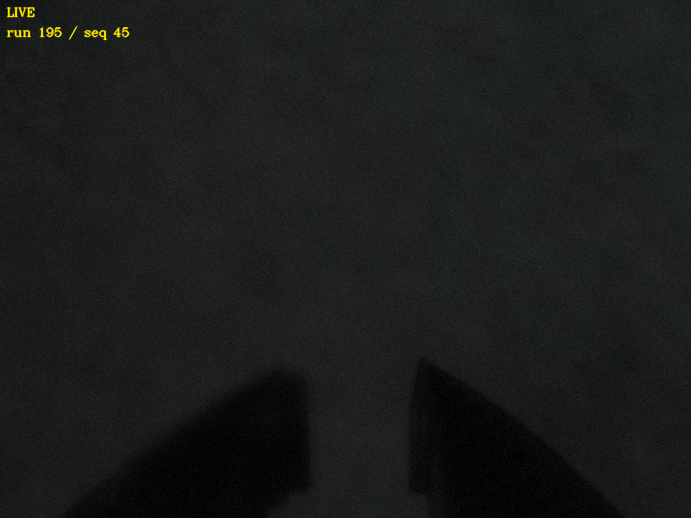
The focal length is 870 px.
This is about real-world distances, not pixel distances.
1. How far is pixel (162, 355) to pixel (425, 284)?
6 centimetres
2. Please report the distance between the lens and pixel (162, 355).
18 centimetres
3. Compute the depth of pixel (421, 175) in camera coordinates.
17 centimetres
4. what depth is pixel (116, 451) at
18 centimetres
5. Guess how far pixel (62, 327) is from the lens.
18 centimetres
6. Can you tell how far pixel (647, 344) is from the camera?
17 centimetres
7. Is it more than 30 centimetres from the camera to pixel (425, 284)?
nope
